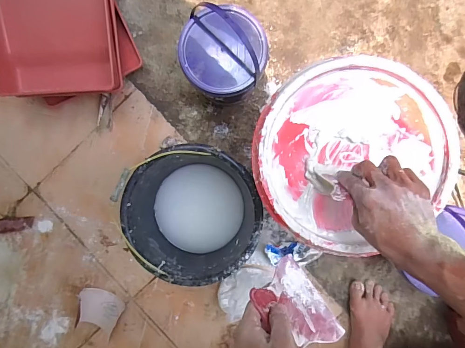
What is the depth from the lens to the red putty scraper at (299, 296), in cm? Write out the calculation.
Edge pixels: (281, 259), (334, 342)
Physical span parallel to the image plane: about 13.0 cm
Apparent span = sqrt((334 - 281)^2 + (342 - 259)^2) = 98 px
Focal length: about 340 px
Distance from the camera = focal length * physical span / apparent span = 340 * 13.0 / 98 = 45.1 cm
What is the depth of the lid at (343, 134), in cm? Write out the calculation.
Edge pixels: (251, 151), (461, 153)
Physical span parallel to the image plane: about 32.3 cm
Apparent span = sqrt((461 - 251)^2 + (153 - 151)^2) = 210 px
Distance from the camera = focal length * physical span / apparent span = 340 * 32.3 / 210 = 52.3 cm
